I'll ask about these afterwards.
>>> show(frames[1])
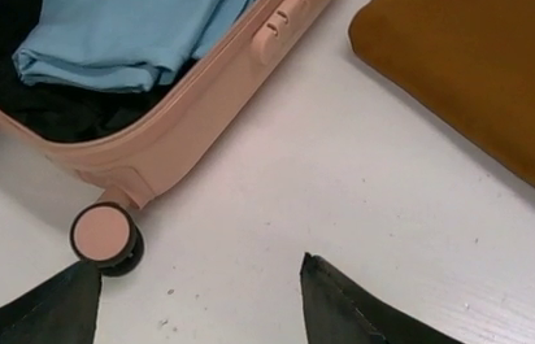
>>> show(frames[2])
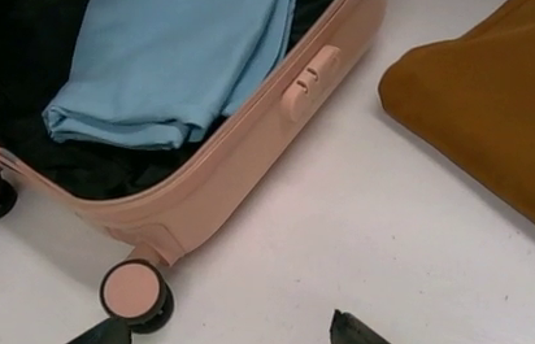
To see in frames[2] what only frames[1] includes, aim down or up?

Down.

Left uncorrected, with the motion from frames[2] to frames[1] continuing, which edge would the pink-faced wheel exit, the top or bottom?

Top.

